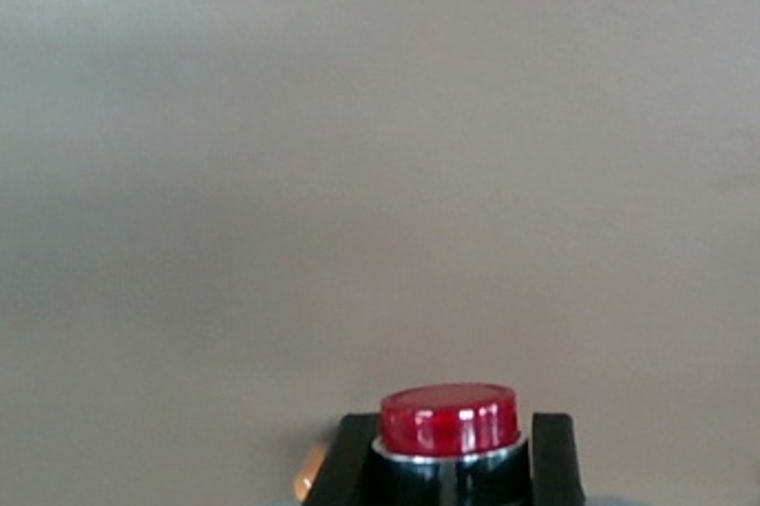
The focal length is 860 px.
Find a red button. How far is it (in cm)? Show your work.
Location: (438, 418)
Edges: (381, 419), (515, 419)
Size in the image = 515 − 381 = 134 px
Real size ≈ 2.2 cm
Depth = focal length × real size ÷ size in the image = 860 × 2.2 ÷ 134 = 14.1 cm
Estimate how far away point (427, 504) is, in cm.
13.1
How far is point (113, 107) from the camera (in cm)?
43.1
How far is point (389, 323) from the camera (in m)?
0.446
